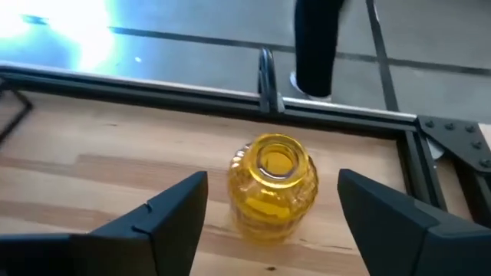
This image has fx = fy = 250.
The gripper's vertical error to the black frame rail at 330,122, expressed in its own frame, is 2.3 cm down.
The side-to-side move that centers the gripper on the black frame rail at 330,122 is 7.6 cm to the right.
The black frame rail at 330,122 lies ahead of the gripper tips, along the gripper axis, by 16.5 cm.
